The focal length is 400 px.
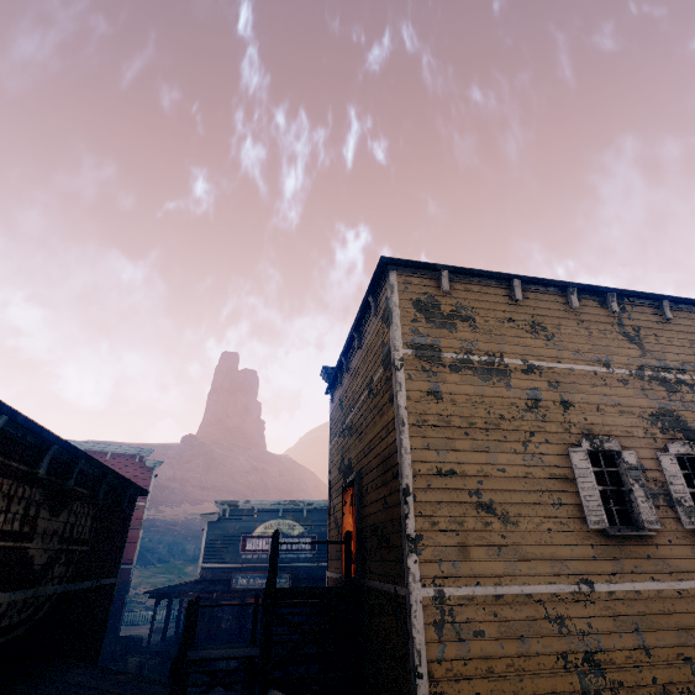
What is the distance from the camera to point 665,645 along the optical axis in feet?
20.3

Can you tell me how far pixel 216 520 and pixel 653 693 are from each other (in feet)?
85.6

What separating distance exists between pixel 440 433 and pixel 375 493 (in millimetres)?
2085

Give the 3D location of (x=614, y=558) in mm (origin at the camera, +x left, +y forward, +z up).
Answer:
(-4521, 6660, -3568)

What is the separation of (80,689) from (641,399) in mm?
10829

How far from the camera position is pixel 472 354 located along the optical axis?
8.01 metres

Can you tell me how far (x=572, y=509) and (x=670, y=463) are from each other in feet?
8.44

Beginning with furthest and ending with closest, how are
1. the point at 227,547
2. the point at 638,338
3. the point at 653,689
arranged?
the point at 227,547 → the point at 638,338 → the point at 653,689

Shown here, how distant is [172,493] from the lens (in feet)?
259

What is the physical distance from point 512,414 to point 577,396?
164 cm

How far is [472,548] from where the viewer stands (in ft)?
20.7

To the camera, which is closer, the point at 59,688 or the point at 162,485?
the point at 59,688

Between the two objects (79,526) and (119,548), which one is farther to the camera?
(119,548)

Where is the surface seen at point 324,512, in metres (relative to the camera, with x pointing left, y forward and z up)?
(1.57, 27.55, -11.45)

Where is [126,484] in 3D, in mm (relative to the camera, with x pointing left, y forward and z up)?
(5425, 9872, -3373)

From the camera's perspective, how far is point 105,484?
8.52 m

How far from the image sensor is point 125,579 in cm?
2717

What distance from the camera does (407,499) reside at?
253 inches

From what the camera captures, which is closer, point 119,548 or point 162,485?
point 119,548

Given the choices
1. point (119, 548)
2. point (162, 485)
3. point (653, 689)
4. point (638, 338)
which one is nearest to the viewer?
point (653, 689)

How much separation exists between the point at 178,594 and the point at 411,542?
76.3 ft

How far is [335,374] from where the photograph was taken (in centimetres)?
1376

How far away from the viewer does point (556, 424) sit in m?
7.67
